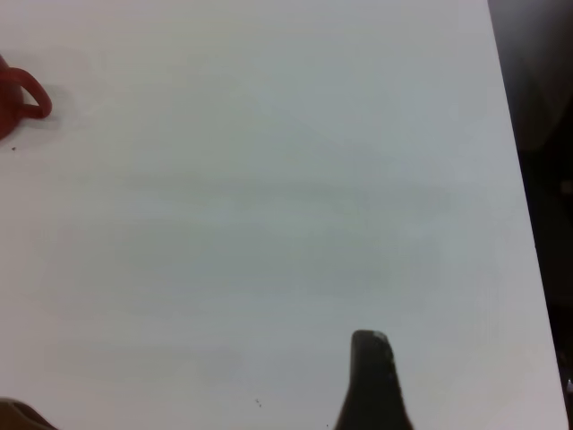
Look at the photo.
The straight-line distance between the surface at (x=461, y=416) and the surface at (x=192, y=115) is 38.8 cm.
Looking through the camera, the surface at (x=440, y=86) is about 61.4 cm away.
Measured from the camera, the surface at (x=192, y=115) is 58.5 cm away.
In the real scene, the surface at (x=466, y=244) and the surface at (x=275, y=256) are separated by 18.2 cm, point to point.
Along the camera's viewing axis, the surface at (x=461, y=416) is 44.4 cm out.
